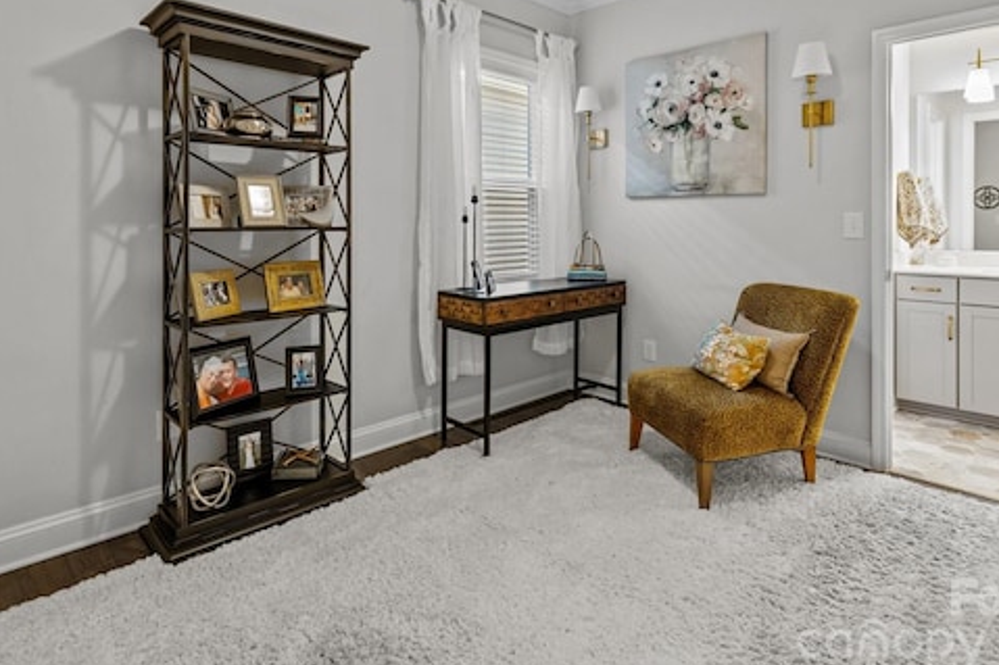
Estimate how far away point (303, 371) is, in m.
2.711
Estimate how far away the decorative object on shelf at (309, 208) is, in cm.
265.8
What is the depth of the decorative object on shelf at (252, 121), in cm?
245.5
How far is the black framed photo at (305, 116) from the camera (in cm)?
270.5
